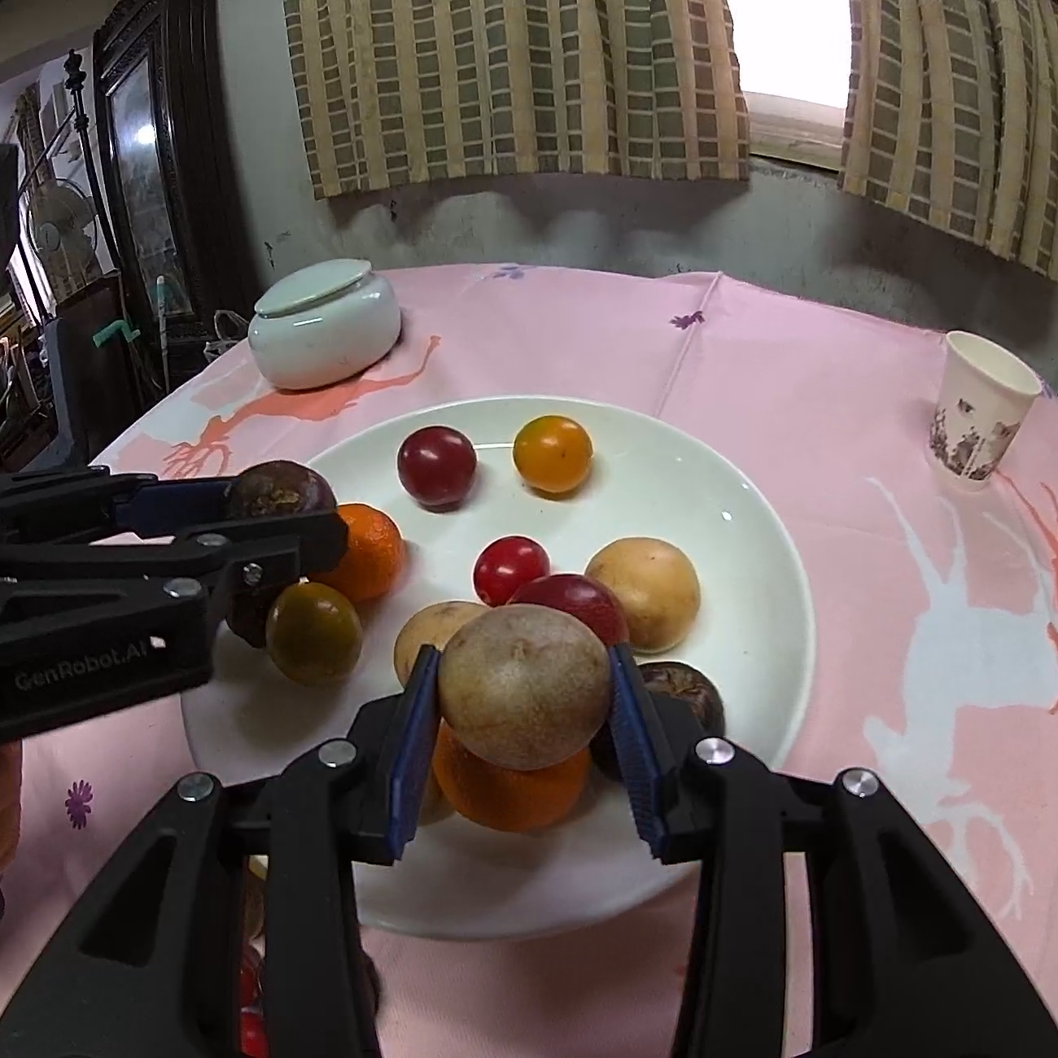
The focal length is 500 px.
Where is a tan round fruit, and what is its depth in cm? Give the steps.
Pixel: (649, 574)
Edges: (620, 540), (682, 638)
Apparent size = √((682 − 620)² + (638 − 540)²) = 116 px
Physical size ≈ 4.3 cm
Distance from the camera = focal length × physical size / apparent size = 500 × 4.3 / 116 = 18.5 cm
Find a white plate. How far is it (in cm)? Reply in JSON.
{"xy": [463, 883], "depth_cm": 12.4}
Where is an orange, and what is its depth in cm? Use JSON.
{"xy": [500, 798], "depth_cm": 12.4}
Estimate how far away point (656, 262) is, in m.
0.84
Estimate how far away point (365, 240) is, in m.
1.03
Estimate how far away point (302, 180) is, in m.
0.95
